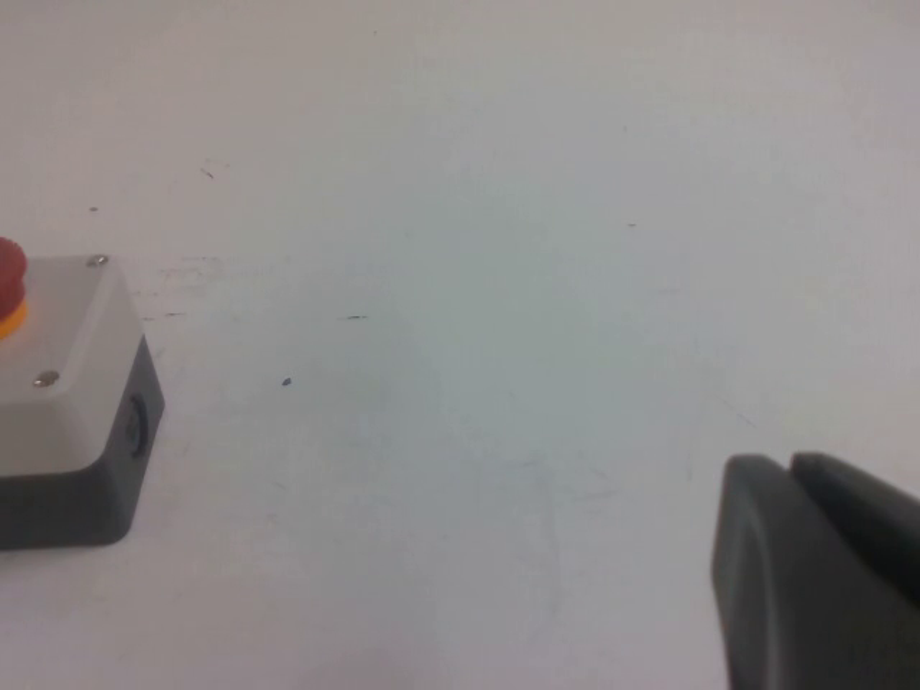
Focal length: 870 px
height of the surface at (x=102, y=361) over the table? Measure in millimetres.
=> about 56 mm
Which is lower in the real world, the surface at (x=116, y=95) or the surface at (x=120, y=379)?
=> the surface at (x=116, y=95)
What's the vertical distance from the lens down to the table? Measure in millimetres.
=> about 226 mm
